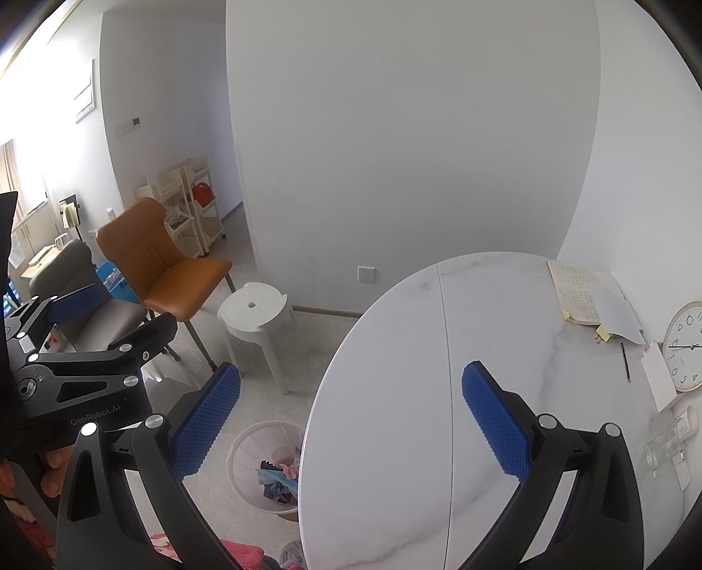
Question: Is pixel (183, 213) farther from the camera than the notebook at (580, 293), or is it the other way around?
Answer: Pixel (183, 213)

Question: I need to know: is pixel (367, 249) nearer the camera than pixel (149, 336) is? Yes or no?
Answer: No

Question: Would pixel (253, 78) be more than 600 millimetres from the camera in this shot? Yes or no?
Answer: Yes

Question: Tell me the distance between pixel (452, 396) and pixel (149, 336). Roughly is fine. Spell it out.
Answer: Four hundred seventy-three millimetres

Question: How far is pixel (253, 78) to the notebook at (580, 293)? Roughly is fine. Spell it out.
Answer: One thousand four hundred forty-seven millimetres

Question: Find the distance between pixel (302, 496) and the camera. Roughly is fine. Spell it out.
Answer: Three hundred thirteen millimetres

